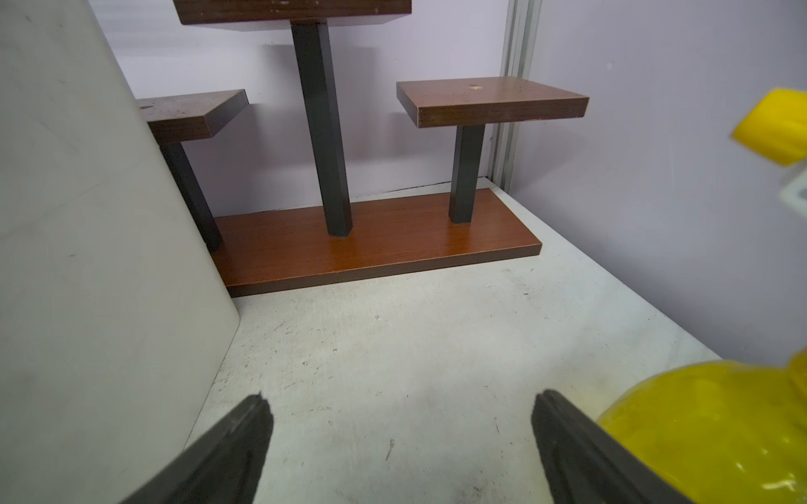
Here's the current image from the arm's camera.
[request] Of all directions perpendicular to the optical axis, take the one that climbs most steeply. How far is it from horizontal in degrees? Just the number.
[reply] 54
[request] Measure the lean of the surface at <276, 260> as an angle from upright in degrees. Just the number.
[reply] 88
